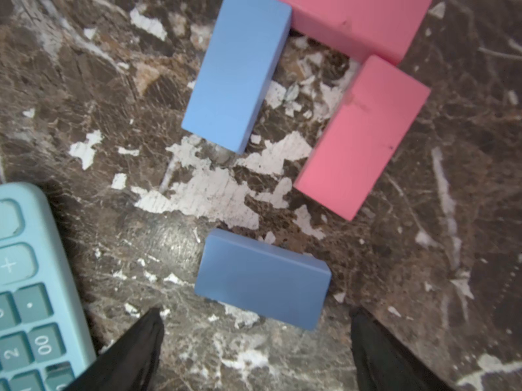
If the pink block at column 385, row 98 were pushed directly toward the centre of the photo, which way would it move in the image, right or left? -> left
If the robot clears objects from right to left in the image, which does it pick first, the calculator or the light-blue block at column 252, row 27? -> the light-blue block
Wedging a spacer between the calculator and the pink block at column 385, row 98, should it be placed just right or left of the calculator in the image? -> right
